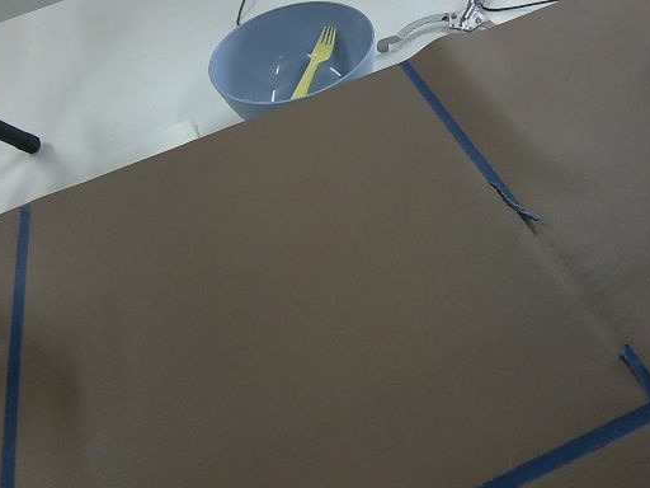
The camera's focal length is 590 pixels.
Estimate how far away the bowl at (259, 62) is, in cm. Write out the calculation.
Real size ≈ 19.5 cm
Edges: (212, 83), (371, 23)
Apparent size = sqrt((371 - 212)^2 + (83 - 23)^2) = 170 px
Depth = focal length * real size / apparent size = 590 * 19.5 / 170 = 67.7 cm
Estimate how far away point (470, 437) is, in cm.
35.3
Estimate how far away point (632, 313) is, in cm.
38.7
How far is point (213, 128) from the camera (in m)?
0.76
